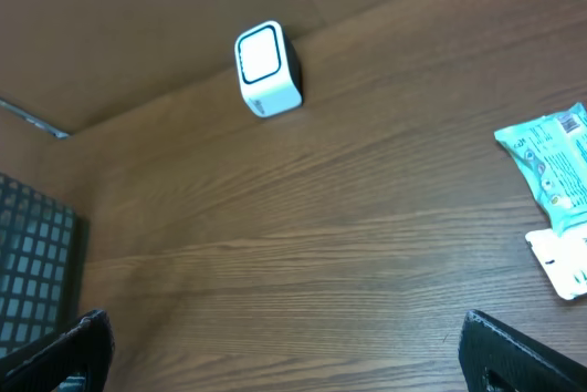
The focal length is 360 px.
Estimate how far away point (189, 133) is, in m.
0.716
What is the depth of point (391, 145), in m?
0.483
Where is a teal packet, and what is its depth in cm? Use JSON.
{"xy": [580, 184], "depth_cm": 33.7}
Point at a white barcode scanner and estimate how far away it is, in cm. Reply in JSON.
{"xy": [266, 55], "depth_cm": 56.7}
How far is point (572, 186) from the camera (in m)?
0.341
